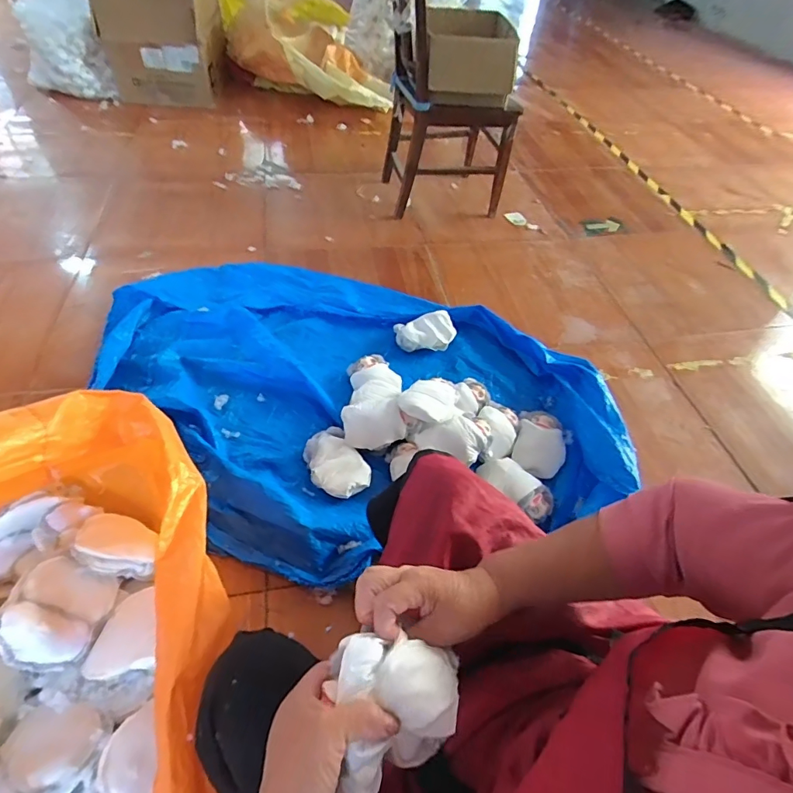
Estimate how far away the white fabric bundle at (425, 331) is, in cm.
138.4
